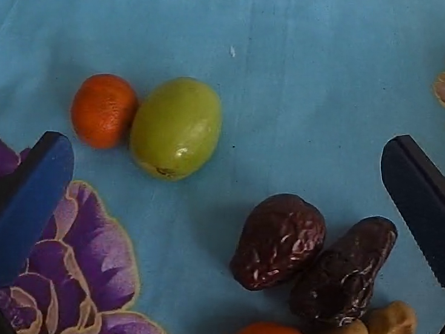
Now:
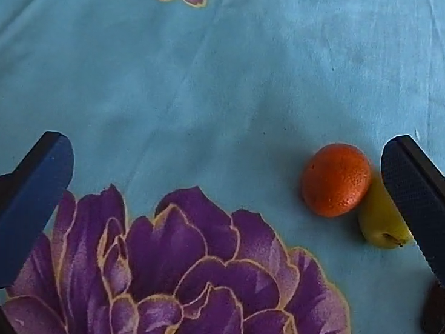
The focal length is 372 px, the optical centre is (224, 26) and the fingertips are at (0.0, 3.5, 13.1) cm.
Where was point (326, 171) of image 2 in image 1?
[78, 102]
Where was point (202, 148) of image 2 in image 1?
[5, 100]
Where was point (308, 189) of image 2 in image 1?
[75, 123]
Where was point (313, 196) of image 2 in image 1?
[78, 128]
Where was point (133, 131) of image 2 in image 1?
out of view
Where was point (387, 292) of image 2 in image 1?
[185, 229]
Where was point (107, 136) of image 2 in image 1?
out of view
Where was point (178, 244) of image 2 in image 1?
out of view
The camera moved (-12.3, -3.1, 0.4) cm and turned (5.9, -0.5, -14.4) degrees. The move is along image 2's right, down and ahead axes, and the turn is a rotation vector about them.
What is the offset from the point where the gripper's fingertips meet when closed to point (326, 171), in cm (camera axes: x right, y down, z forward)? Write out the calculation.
Same point in image 1: (78, 102)
Lens distortion: too large to triangulate
Depth by eye ≈ 15.5 cm
Right of the camera ≈ 4.6 cm
Down from the camera ≈ 6.6 cm
Offset = (right, down, depth) − fingertips = (4.6, 6.6, 15.5) − (0.0, 3.5, 13.1) = (4.6, 3.1, 2.4) cm
Between the fingers? no
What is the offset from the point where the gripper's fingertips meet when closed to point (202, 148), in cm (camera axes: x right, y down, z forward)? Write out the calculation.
Same point in image 1: (5, 100)
Lens distortion: too large to triangulate
Depth by eye ≈ 17.3 cm
Right of the camera ≈ -1.1 cm
Down from the camera ≈ 5.9 cm
Offset = (right, down, depth) − fingertips = (-1.1, 5.9, 17.3) − (0.0, 3.5, 13.1) = (-1.1, 2.4, 4.2) cm
Between the fingers? no
